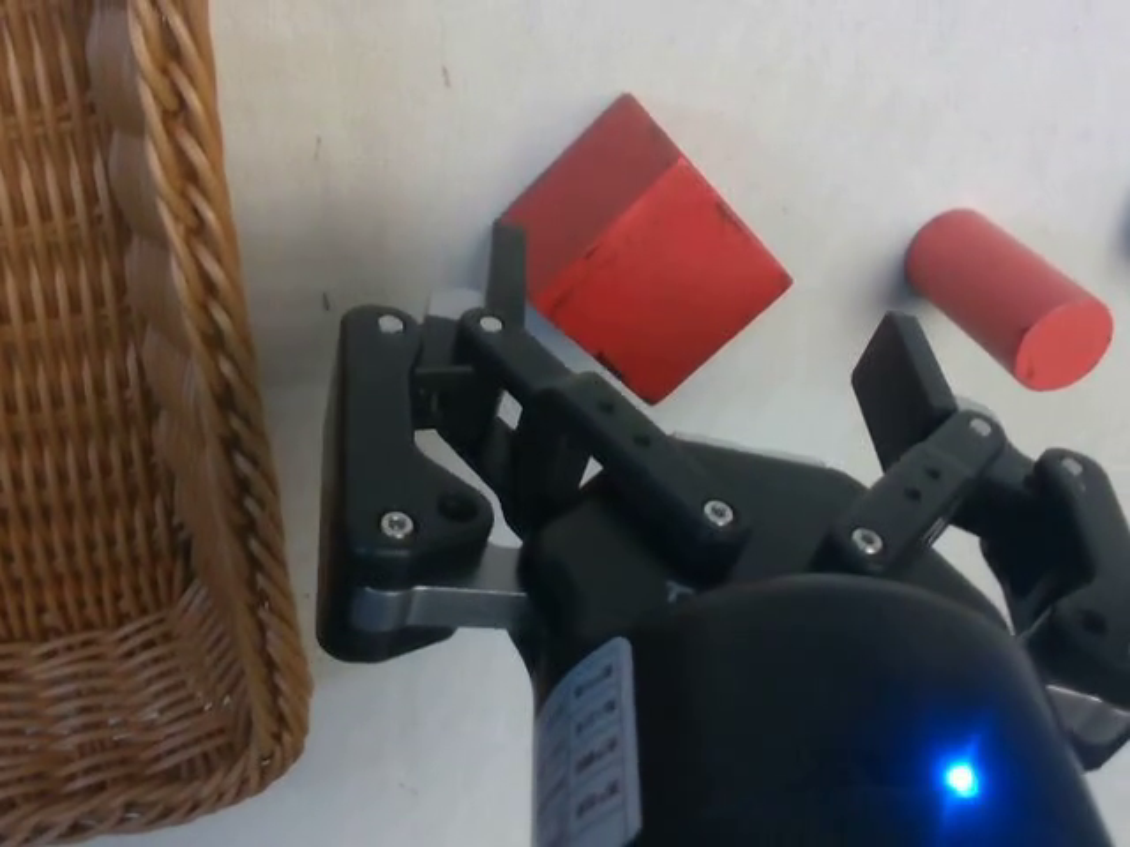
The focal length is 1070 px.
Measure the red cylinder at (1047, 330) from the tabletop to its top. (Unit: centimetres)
6.1
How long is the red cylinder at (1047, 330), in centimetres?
6.4
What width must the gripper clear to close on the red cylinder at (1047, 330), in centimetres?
2.8
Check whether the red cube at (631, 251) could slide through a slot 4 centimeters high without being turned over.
no
